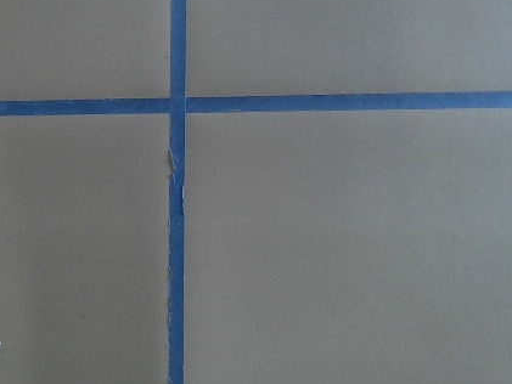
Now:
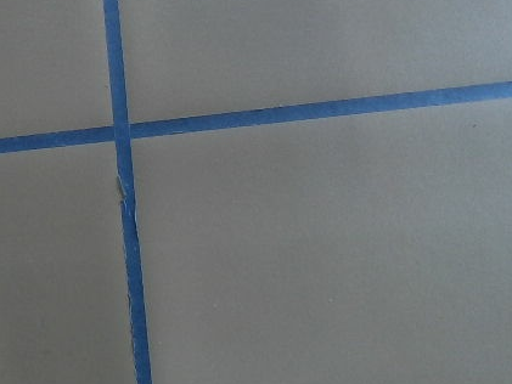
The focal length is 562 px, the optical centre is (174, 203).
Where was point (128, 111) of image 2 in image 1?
[186, 84]
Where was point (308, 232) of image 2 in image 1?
[357, 225]
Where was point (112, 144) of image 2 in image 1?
[166, 116]
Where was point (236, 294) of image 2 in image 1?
[277, 280]
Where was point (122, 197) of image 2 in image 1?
[171, 171]
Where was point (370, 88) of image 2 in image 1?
[439, 83]
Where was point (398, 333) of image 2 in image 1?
[437, 336]
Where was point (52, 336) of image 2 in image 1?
[90, 301]
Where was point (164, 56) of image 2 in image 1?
[229, 30]
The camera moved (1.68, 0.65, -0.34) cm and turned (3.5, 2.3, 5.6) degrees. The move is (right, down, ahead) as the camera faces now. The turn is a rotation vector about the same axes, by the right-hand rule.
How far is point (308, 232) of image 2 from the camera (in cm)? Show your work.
Same point in image 1: (357, 225)
Lens distortion: small
With the camera's turn undone = (357, 225) rotated by (-3.5, -2.3, -5.6) degrees = (336, 242)
Parallax in x = 336 - 308 = 28 px
Pixels from centre = 336 - 174 = 162 px
Depth = (focal length * move right - pixels from centre * move ahead) / parallax = (562 * 1.68 - 162 * (-0.34)) / 28 = (944.16 - (-55.08)) / 28 = 999.24 / 28 = 35.7 cm
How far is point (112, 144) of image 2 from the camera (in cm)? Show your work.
Same point in image 1: (166, 116)
Lens distortion: small
With the camera's turn undone = (166, 116) rotated by (-3.5, -2.3, -5.6) degrees = (137, 153)
Parallax in x = 137 - 112 = 25 px
Pixels from centre = 137 - 174 = -37 px
Depth = (focal length * move right - pixels from centre * move ahead) / parallax = (562 * 1.68 - (-37) * (-0.34)) / 25 = (944.16 - 12.58) / 25 = 931.58 / 25 = 37.3 cm
